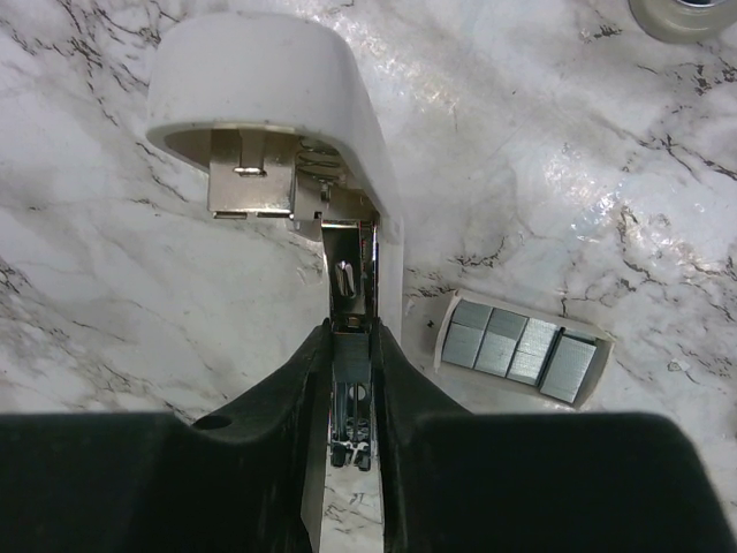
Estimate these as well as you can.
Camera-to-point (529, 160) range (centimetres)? Somewhere near 15.6 centimetres.
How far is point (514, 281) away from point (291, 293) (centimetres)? Roughly 8.7 centimetres.
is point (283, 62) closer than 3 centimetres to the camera no
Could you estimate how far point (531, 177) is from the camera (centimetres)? Looks like 15.8 centimetres.
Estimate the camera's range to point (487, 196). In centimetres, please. I'd estimate 16.1 centimetres.
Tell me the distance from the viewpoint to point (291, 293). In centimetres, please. Looks like 18.3 centimetres.
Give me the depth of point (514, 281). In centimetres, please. About 16.8 centimetres.
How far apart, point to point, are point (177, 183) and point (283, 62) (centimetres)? approx 13.5 centimetres
